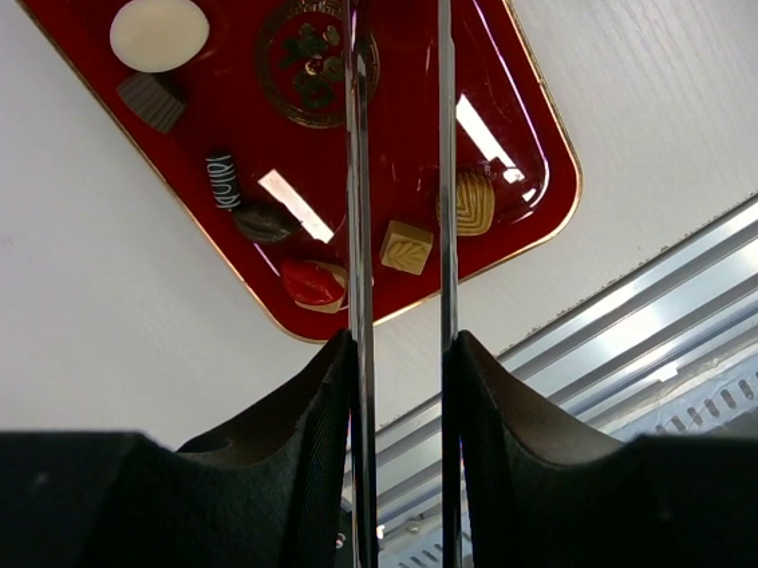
Query: If the photo were cut vertically halfway between the dark square at (152, 98) and the tan square at (406, 248), would the dark square at (152, 98) be on the right or left piece?
1. left 2. right
Result: 1
Query: For someone standing across from the camera and looking straight back at it, is the tan square at (406, 248) to the left or right of the cream round?
1. right 2. left
Result: 2
Query: If a horizontal line sweeps up the photo from its bottom edge, which would it touch first, the cream round or the tan square at (406, 248)?
1. the cream round 2. the tan square
Result: 2
Query: Using clock directions with 12 straight ahead, is the cream round nearer 9 o'clock or 3 o'clock for someone in front of the camera facing it?
1. 3 o'clock 2. 9 o'clock
Result: 1
Query: The dark red tray at (514, 129) lands on which side, right or left, if the image is flipped top-to-bottom?
1. right 2. left
Result: 1
Query: Which of the tan square at (406, 248) or the cream round has the larger y coordinate if y increases downward in the image?
1. the tan square 2. the cream round
Result: 1
